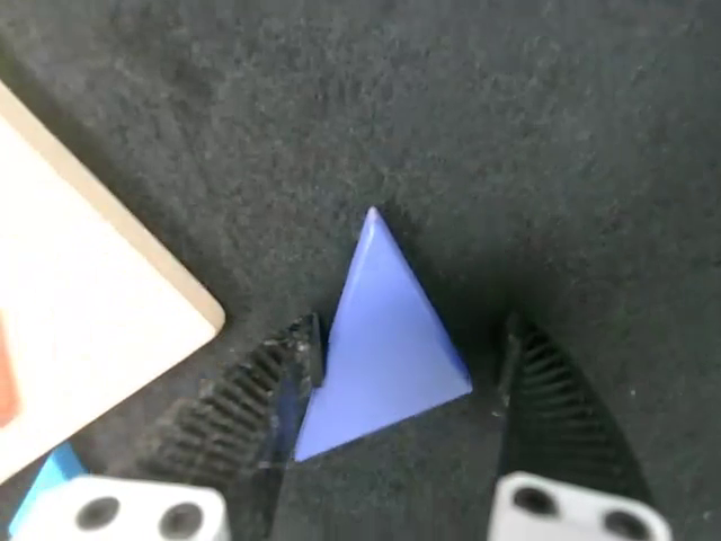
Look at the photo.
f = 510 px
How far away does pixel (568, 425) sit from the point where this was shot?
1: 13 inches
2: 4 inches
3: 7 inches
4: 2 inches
2

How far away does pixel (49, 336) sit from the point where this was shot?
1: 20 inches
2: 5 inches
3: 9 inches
2

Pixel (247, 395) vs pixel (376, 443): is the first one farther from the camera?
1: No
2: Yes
1

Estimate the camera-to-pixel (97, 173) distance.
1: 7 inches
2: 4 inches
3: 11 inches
2

